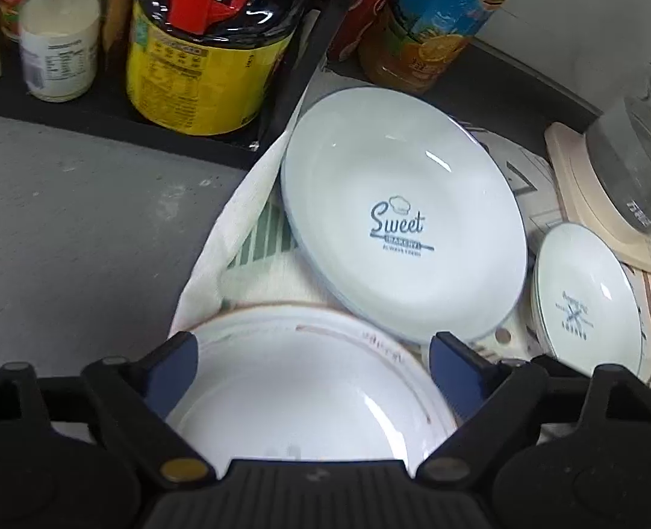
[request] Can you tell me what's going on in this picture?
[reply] A black gripper is positioned over a white dish on a grey counter, with more white dishes resting on a patterned cloth and several jars and containers in the background.
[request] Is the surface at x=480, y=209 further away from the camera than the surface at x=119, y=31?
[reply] yes
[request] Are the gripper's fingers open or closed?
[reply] They are open, spread wide apart.
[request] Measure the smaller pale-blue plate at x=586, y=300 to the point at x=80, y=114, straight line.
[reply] 17.7 inches
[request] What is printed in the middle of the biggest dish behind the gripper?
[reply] It has a blue logo reading "Sweet Bakery" with a chef's hat and a rolling pin.
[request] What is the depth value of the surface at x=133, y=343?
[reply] 9.0 inches
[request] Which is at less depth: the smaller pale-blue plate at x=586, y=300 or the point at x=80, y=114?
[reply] the point at x=80, y=114
